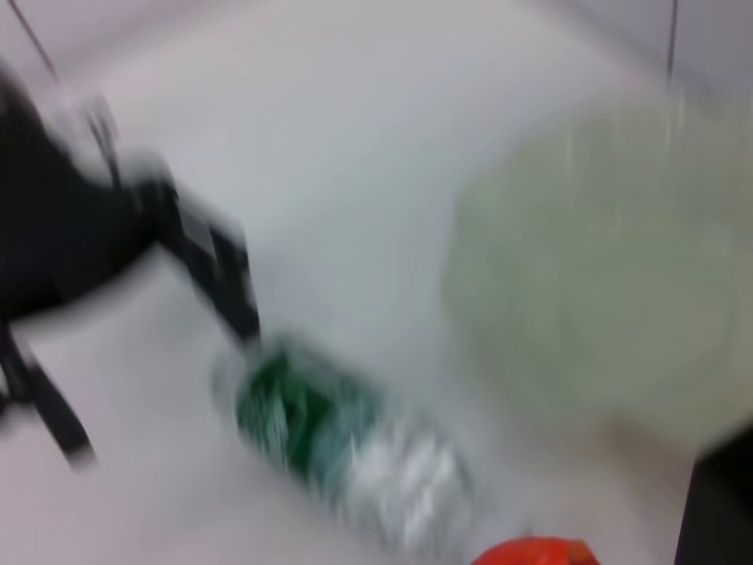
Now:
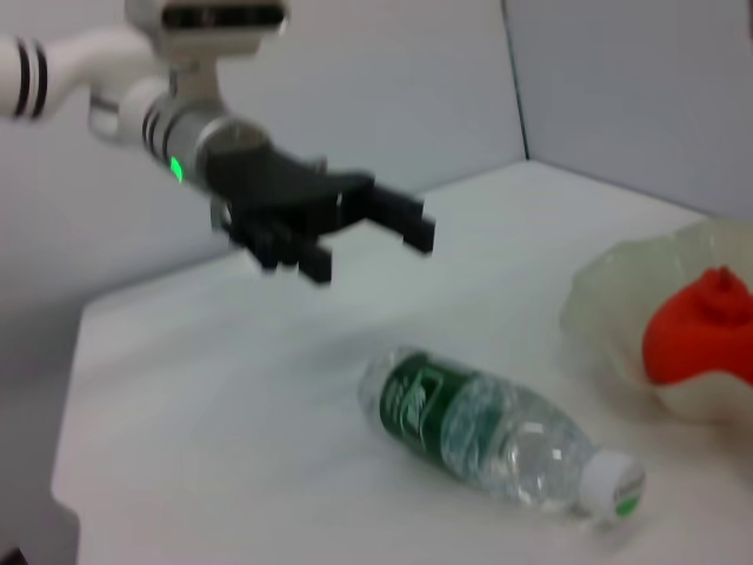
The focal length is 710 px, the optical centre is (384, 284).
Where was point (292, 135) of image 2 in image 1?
out of view
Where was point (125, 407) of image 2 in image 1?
out of view
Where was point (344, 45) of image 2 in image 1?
out of view
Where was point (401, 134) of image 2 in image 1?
out of view
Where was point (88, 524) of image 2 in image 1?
out of view
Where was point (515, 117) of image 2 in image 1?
out of view
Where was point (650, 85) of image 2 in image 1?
out of view
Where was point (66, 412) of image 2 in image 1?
out of view
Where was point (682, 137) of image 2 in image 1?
out of view
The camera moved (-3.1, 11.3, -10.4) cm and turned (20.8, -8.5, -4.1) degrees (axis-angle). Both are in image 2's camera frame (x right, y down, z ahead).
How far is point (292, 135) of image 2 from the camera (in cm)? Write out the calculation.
In image 1: out of view, so can't triangulate
Depth ≈ 87.8 cm
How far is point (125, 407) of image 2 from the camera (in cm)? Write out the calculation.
In image 1: out of view, so can't triangulate
Depth ≈ 58.3 cm
